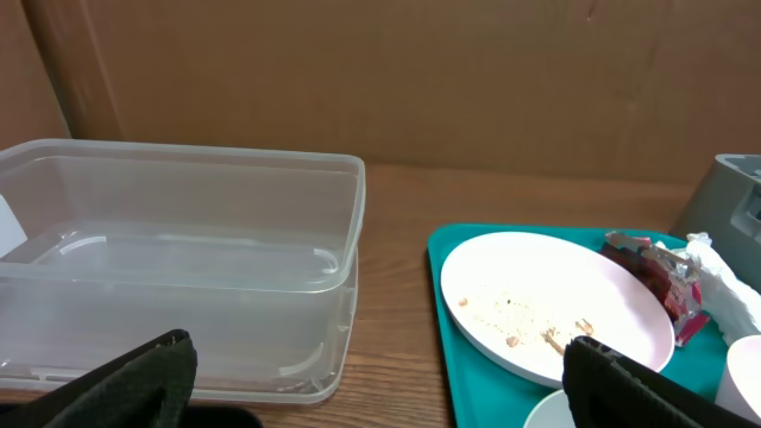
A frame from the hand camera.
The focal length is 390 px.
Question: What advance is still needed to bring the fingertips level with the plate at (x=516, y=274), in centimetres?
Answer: 24.3 centimetres

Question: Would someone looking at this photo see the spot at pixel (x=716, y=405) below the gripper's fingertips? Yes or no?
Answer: Yes

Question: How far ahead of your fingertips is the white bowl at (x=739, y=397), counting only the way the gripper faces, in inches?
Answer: 3.3 inches

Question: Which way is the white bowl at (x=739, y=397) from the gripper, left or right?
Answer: Right

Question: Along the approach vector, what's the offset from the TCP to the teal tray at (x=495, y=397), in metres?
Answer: 0.114 metres

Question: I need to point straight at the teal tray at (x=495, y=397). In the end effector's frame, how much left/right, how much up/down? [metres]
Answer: Right: 0.079 metres and down: 0.160 metres

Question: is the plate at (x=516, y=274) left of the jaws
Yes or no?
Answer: No

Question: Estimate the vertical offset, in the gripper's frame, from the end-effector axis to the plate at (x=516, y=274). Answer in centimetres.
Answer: Down: 14.5 centimetres

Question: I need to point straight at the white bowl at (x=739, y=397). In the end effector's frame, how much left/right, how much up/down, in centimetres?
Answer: Right: 20.9 centimetres and down: 12.2 centimetres

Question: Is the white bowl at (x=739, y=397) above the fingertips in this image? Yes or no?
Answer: No

